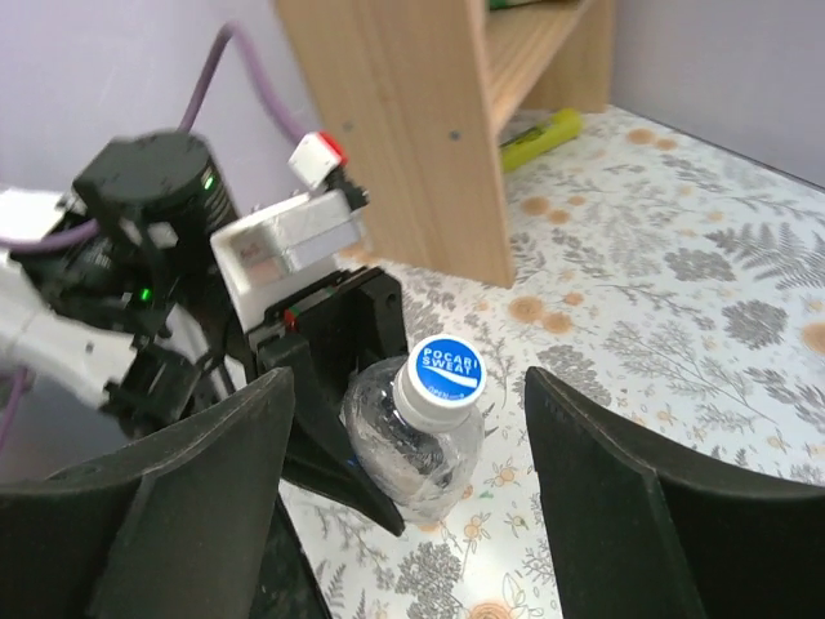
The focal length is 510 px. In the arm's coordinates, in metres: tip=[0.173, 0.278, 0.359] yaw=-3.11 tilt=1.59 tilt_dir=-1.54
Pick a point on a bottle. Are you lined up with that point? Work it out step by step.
Bottle: at (414, 422)
Where the gripper would land if it went straight down: (516, 617)
Error right in the picture ≈ -0.010 m
Error up in the picture ≈ 0.012 m
Picture right, in the arm's axes = (cos(yaw), sin(yaw)) = (cos(-3.11), sin(-3.11)) = (-1.000, -0.032)
Picture up, in the arm's axes = (-sin(yaw), cos(yaw)) = (0.032, -1.000)
Move = error right × picture right + error up × picture up = -0.010 × (-1.000, -0.032) + 0.012 × (0.032, -1.000) = (0.010, -0.012) m
Goal = tip + move = (0.173, 0.278) + (0.010, -0.012) = (0.183, 0.266) m
Distance to move = √(0.010² + (-0.012)²) = 0.016 m
Lined up (within 0.02 m)? 0.016 < 0.02, so yes
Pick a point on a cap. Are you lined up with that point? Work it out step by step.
Cap: at (440, 383)
Where the gripper would land if it went straight down: (516, 617)
Error right in the picture ≈ 0.004 m
Error up in the picture ≈ 0.015 m
Picture right, in the arm's axes = (cos(yaw), sin(yaw)) = (cos(-3.11), sin(-3.11)) = (-1.000, -0.032)
Picture up, in the arm's axes = (-sin(yaw), cos(yaw)) = (0.032, -1.000)
Move = error right × picture right + error up × picture up = 0.004 × (-1.000, -0.032) + 0.015 × (0.032, -1.000) = (-0.004, -0.015) m
Goal = tip + move = (0.173, 0.278) + (-0.004, -0.015) = (0.169, 0.263) m
Distance to move = √((-0.004)² + (-0.015)²) = 0.016 m
Lined up (within 0.02 m)? 0.016 < 0.02, so yes
